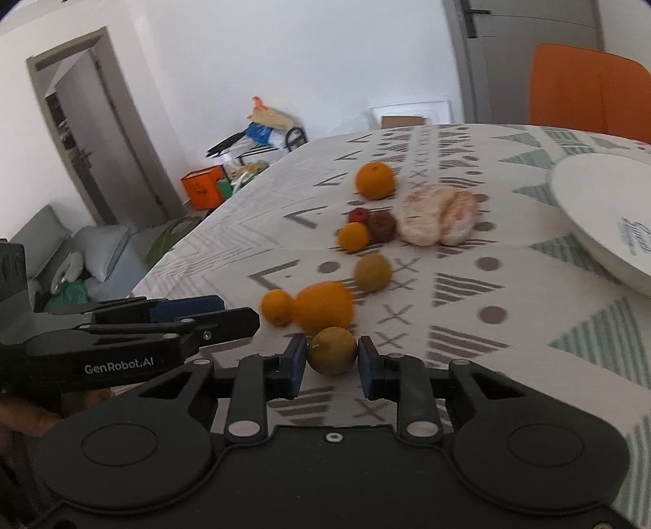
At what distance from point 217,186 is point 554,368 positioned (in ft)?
7.906

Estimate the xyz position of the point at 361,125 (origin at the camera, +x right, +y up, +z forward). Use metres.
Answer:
(0.147, 0.774, 1.505)

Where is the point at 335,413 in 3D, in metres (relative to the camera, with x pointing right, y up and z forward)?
(0.000, -0.076, 0.149)

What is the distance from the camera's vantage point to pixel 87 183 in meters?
2.135

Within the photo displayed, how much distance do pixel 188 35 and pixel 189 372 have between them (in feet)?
8.036

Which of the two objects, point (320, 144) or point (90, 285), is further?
point (90, 285)

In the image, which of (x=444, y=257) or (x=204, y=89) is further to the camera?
(x=204, y=89)

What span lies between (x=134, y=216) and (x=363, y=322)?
10.236ft

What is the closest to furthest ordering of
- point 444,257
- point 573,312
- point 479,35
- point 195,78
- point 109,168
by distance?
point 573,312
point 444,257
point 479,35
point 195,78
point 109,168

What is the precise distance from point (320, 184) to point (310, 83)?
62.30 inches

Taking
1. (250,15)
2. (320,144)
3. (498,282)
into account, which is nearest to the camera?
(498,282)

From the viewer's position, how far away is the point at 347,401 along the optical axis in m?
0.153

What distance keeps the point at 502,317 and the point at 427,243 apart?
81mm

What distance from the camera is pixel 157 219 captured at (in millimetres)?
2539

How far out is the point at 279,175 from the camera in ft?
1.484

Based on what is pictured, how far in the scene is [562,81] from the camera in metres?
0.444

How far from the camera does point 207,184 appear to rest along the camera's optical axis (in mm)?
2220

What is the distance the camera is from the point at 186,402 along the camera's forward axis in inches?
2.51

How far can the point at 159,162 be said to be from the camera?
2.194m

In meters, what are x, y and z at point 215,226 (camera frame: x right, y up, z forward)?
(-0.155, 0.057, 0.370)

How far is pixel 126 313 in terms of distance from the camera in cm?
18.1

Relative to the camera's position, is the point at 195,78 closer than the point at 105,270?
No

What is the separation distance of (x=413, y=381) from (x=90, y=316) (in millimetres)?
189
